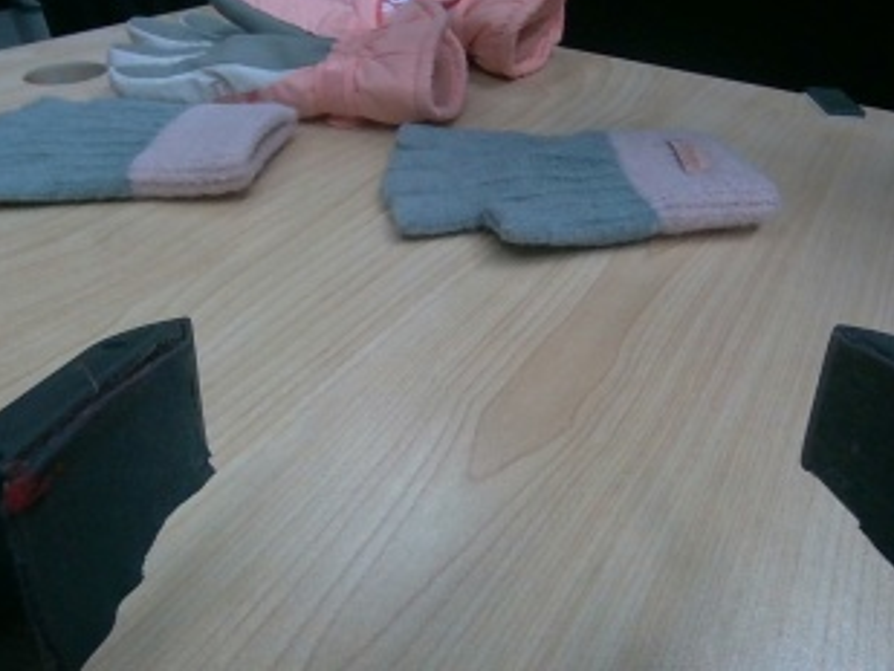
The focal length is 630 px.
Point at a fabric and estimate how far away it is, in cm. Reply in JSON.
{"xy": [383, 76], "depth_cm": 31.1}
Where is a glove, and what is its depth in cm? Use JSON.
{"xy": [597, 186], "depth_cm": 26.1}
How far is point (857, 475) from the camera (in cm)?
8.2
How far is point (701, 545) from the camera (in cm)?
14.4
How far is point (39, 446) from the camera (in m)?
0.062
